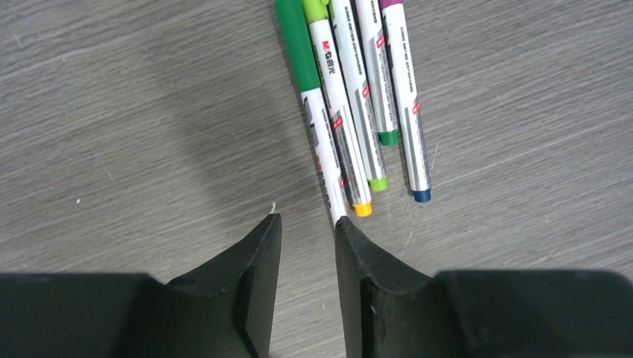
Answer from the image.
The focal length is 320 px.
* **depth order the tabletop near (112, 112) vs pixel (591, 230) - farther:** pixel (591, 230)
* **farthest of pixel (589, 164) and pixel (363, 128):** pixel (589, 164)
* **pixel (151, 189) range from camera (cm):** 17.0
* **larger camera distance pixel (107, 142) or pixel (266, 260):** pixel (107, 142)
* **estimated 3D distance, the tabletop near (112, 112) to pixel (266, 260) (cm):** 11.9
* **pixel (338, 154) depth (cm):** 16.7
